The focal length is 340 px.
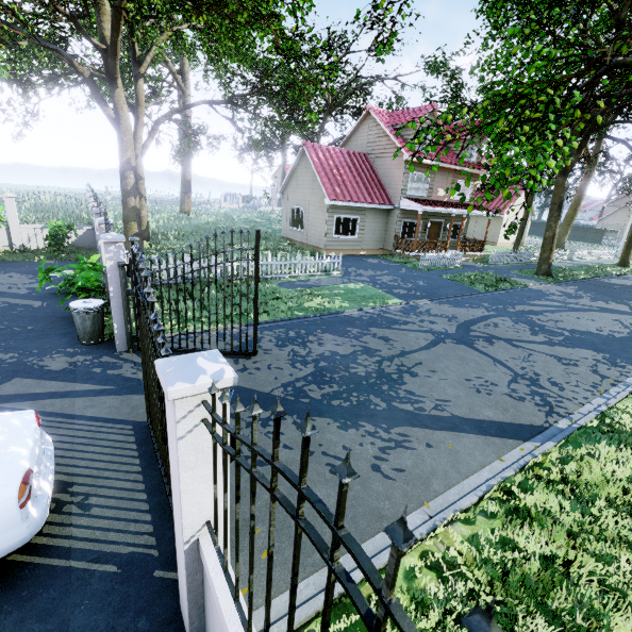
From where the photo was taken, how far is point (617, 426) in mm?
6433

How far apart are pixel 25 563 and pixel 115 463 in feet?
4.45

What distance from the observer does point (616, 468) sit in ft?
16.9

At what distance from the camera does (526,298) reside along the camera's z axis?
15783mm

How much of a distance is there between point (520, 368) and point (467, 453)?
425 centimetres

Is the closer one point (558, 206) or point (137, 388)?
point (137, 388)

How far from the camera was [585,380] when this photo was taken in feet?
27.0

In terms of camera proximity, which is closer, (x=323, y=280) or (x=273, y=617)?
(x=273, y=617)

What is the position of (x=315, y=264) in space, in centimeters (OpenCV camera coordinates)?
(-1, -244, 1592)

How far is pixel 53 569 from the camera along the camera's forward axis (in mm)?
3442

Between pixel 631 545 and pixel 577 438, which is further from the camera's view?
pixel 577 438

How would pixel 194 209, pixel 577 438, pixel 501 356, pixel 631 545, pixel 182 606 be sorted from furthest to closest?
pixel 194 209 → pixel 501 356 → pixel 577 438 → pixel 631 545 → pixel 182 606

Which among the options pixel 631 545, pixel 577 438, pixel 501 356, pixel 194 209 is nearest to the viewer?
pixel 631 545

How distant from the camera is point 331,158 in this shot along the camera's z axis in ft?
72.2

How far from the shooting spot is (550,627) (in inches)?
120

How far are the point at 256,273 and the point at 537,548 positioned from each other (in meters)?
6.24

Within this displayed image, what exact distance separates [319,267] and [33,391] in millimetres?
11780

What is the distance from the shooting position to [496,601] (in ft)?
11.4

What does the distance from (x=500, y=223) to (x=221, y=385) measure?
4085cm

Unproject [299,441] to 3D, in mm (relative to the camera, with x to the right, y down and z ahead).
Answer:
(-256, 1984, 5450)

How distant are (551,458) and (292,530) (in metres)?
4.27

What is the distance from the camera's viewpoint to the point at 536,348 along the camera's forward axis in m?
9.94

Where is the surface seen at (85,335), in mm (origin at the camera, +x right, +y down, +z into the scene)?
(-5230, 438, 7874)
